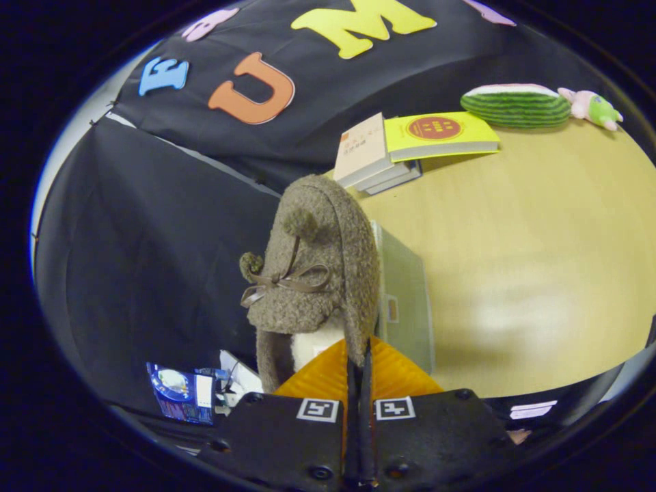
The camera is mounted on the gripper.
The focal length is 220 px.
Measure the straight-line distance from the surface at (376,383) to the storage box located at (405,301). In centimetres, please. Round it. Roughly 24 centimetres
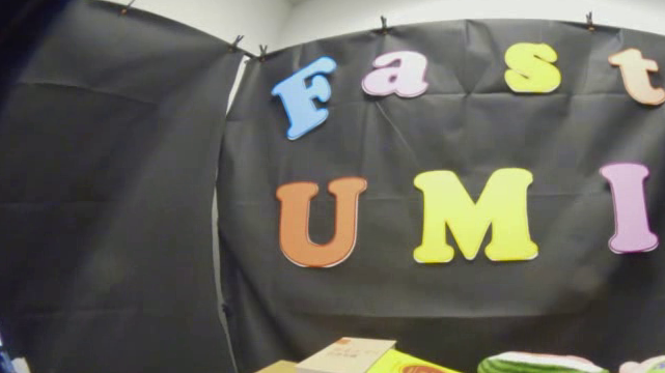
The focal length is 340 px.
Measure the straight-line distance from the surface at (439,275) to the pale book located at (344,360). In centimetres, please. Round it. Roughly 41 centimetres
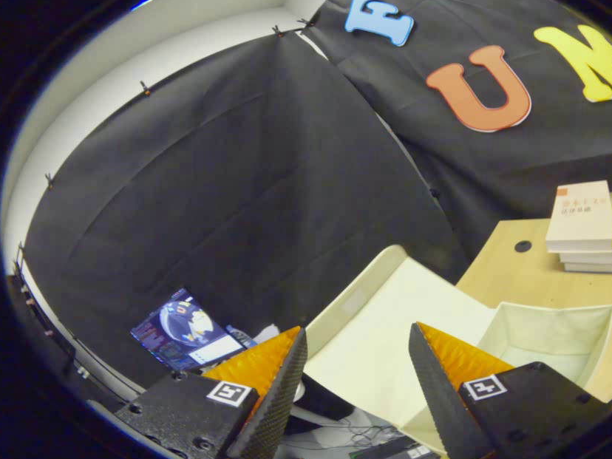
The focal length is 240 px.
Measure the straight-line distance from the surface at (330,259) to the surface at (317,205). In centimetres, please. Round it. Roughly 25 centimetres
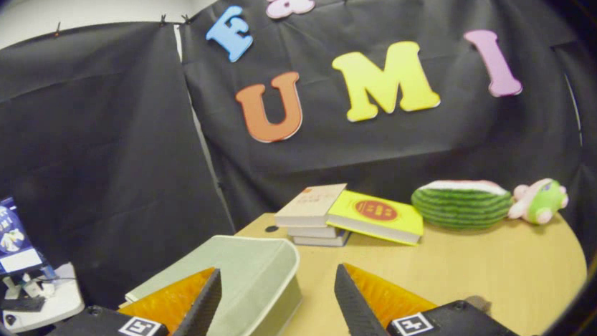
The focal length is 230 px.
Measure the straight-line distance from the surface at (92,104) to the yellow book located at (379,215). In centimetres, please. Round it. Roughly 134 centimetres
